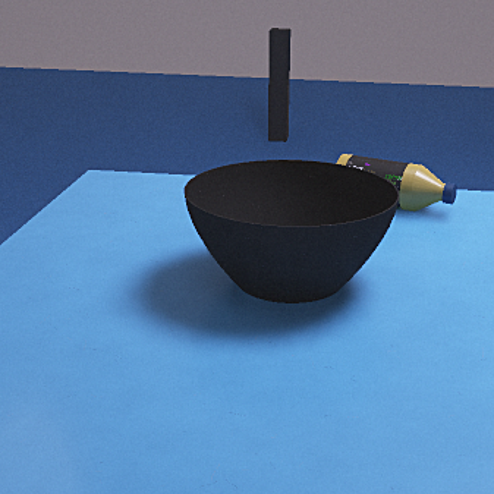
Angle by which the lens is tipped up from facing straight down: 68°
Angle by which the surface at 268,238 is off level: 77°
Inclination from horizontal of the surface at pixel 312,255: 68°
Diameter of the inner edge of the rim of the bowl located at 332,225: 240 millimetres
